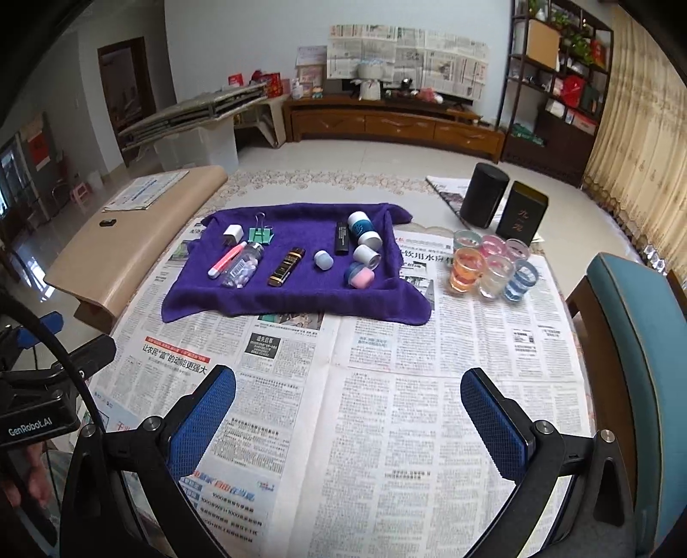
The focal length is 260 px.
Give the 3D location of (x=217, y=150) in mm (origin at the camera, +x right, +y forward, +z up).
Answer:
(-831, 1345, 906)

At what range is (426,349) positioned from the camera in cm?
31.4

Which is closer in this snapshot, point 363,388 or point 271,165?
point 363,388

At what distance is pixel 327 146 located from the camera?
1.86 meters

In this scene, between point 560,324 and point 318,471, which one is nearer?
point 318,471

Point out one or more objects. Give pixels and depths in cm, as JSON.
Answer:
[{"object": "newspaper-covered desk", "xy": [408, 386], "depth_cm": 28.5}, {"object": "pale round cap", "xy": [323, 260], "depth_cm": 38.4}, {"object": "white charger plug", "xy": [232, 235], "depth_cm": 42.0}, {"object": "green binder clip", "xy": [261, 235], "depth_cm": 43.2}, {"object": "blue-and-white roll", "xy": [359, 225], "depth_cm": 41.3}, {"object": "purple towel", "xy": [296, 296], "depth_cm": 32.8}]

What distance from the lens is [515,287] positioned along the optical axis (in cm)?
34.6

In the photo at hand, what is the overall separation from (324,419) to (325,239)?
289 mm

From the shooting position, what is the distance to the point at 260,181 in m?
0.61

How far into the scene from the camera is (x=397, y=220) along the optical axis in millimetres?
472

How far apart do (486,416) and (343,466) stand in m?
0.20

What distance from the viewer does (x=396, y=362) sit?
1.000ft

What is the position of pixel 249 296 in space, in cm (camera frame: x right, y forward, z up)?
(-12.9, 32.9, -0.4)

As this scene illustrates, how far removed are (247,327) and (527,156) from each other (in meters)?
2.55

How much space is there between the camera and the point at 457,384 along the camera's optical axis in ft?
0.92

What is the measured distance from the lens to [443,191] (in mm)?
561

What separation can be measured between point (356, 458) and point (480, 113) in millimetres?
2626

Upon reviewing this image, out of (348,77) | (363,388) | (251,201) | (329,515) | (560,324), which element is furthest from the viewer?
(348,77)
